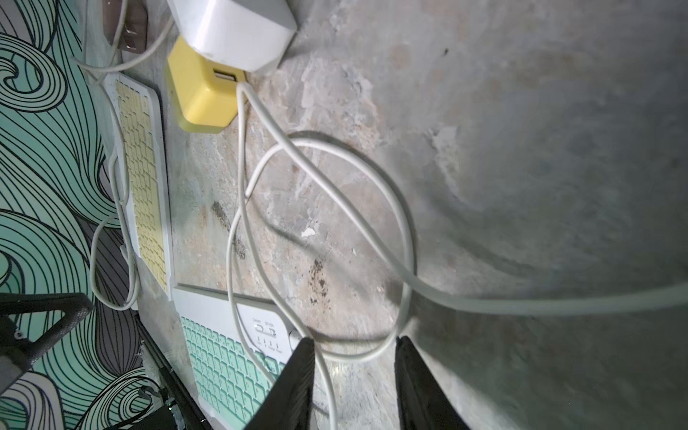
To bring the tool in line with the yellow keyboard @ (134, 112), nudge it left.
The off-center distance of the yellow charger from the gripper centerline is 3 inches to the left.
Counting only the direction the gripper points, the yellow keyboard is ahead of the jaw tips by 9 inches.
The along-axis distance from the fingertips to the yellow charger works out to 3 inches.
